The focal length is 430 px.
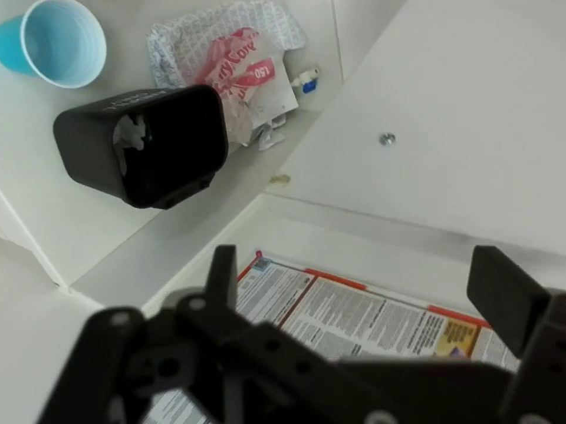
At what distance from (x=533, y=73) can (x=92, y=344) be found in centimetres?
24.0

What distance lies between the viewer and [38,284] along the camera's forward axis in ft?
2.320

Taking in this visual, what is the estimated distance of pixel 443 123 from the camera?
0.756 feet

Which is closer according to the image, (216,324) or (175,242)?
(216,324)

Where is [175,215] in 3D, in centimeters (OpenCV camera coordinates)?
(-19.6, 0.7, 78.1)

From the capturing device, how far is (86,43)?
1.712 feet

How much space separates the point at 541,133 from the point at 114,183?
0.470 meters

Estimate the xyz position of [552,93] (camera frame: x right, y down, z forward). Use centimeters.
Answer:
(13.4, -5.9, 21.9)

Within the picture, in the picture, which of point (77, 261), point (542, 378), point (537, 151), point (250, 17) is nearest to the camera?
point (542, 378)

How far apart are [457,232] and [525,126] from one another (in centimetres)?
7.1

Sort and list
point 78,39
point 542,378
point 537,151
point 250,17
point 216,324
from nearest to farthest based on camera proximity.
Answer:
point 542,378 → point 216,324 → point 537,151 → point 78,39 → point 250,17

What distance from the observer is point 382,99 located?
256 millimetres

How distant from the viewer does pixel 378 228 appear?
0.208 metres

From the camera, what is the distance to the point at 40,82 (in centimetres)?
58.1

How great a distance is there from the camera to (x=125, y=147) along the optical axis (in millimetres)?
695

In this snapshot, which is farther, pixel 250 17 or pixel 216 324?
pixel 250 17

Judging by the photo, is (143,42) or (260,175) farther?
(260,175)

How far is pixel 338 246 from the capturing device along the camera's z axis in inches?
24.86

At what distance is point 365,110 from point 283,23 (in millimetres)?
659

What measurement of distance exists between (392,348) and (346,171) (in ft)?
1.020

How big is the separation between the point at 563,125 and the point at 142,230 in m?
0.678

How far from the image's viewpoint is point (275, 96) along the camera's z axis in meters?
0.880

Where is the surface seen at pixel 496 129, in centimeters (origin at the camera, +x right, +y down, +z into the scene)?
(10.6, -4.1, 21.8)
